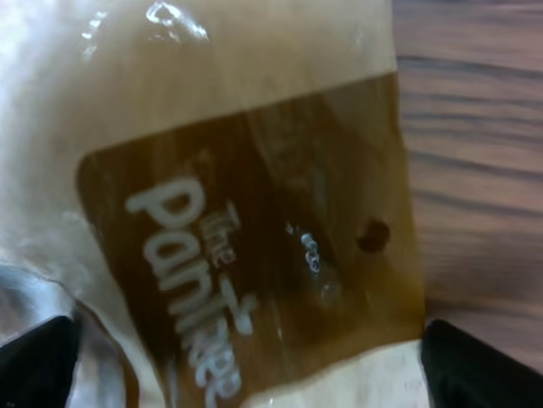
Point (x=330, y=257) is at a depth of 4in.
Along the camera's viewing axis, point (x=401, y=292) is 4in out.
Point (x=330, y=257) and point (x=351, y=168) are 1in apart.
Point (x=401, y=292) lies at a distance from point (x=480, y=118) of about 2in.
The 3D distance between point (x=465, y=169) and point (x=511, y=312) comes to 2in.
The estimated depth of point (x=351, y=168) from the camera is 4in.
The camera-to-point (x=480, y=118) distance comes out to 4in.
